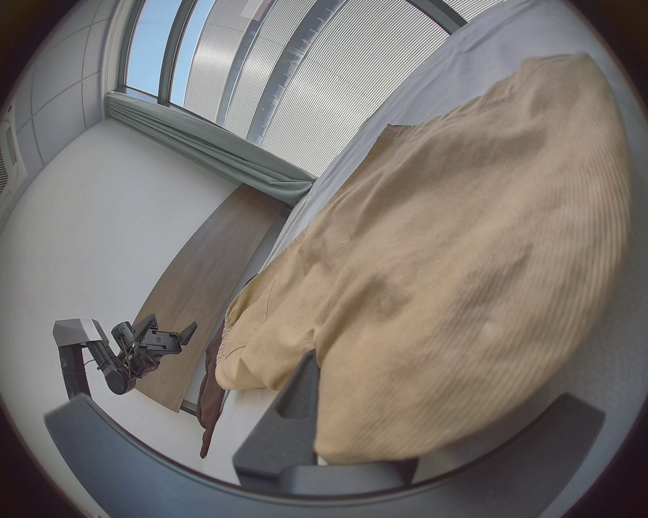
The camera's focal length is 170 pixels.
If you measured from the camera, would the spot at pixel <352, 237> or the spot at pixel <305, 183> be closer?
The spot at pixel <352, 237>, I think.

How far back from the lens is the spot at pixel <283, 140>? Roughly is fine.
Somewhere near 1.03 m.

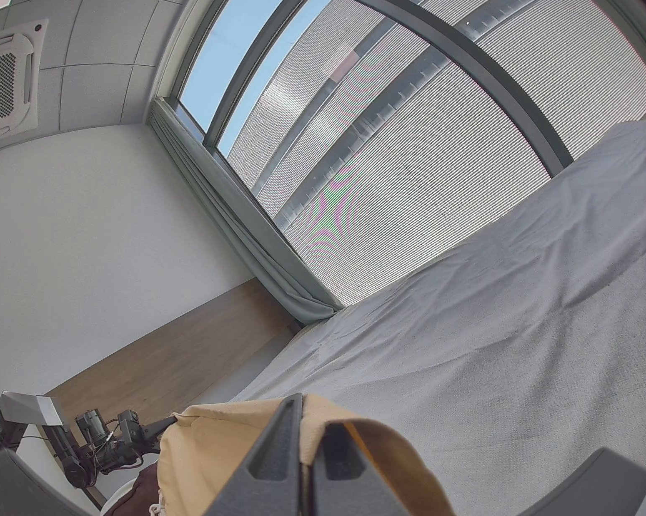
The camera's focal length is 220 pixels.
If you measured from the camera, would the spot at pixel <234, 336> or the spot at pixel <440, 176> be closer?
The spot at pixel <440, 176>, I think.

How far back from the lens is the spot at pixel <172, 141>? Roughly is fine.
Somewhere near 1.43 m.

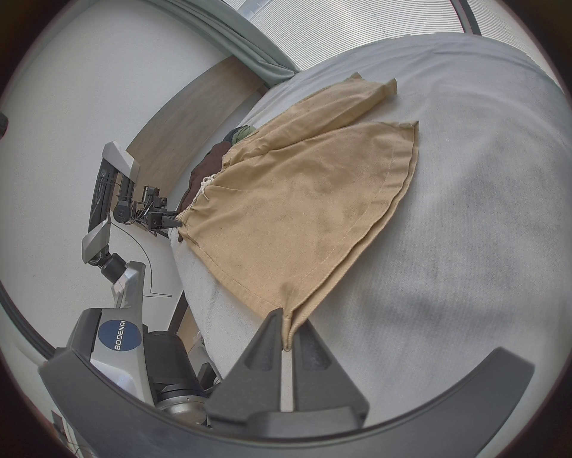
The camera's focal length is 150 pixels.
If you measured from the camera, would the spot at pixel <145, 194> or the spot at pixel <339, 93> be closer?
The spot at pixel <339, 93>, I think.

How far back from the lens is the spot at pixel <339, 222>? Roughly is fine.
Somewhere near 0.13 m.

